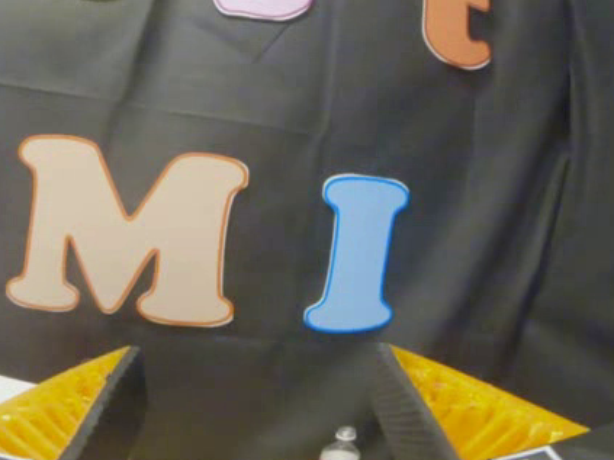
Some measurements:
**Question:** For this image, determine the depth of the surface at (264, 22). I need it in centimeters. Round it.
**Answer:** 72

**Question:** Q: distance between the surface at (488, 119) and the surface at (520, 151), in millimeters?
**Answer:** 94

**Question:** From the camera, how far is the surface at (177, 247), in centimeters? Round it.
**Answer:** 69

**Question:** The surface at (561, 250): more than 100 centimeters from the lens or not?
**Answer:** No.

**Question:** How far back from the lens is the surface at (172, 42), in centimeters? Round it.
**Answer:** 68

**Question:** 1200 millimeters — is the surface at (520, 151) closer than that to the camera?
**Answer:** Yes.

